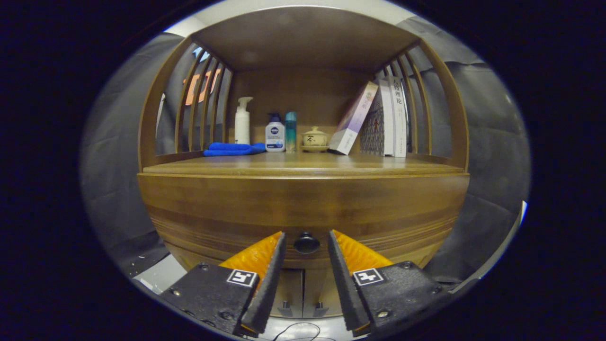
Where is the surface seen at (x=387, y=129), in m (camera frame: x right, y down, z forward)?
(0.218, -0.135, 0.358)

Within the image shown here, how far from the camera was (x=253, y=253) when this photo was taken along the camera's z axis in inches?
3.71

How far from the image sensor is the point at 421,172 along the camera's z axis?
5.85 inches

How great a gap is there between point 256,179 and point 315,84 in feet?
1.977

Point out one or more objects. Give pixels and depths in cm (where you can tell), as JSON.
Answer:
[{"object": "folded blue cloth", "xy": [234, 149]}, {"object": "white pump bottle", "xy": [242, 121], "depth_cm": 47.7}, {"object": "cabinet", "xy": [190, 255]}, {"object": "drawer knob", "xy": [307, 243]}, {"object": "thin black cable", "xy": [283, 329]}, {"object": "leaning book", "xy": [354, 119]}]

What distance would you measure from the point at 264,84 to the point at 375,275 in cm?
73.6

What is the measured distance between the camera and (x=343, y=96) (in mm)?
558

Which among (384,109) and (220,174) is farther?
(384,109)

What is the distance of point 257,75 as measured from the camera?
19.00 inches

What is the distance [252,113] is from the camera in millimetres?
567

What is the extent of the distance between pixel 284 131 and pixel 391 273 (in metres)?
0.543

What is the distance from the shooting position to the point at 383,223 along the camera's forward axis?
5.94 inches

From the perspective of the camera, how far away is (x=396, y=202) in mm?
147

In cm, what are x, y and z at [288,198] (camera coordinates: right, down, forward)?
(-1.8, 2.9, 14.4)

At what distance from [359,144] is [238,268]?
0.557 meters

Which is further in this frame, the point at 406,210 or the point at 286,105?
the point at 286,105

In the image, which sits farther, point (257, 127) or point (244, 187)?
point (257, 127)

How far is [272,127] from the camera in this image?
0.504 metres
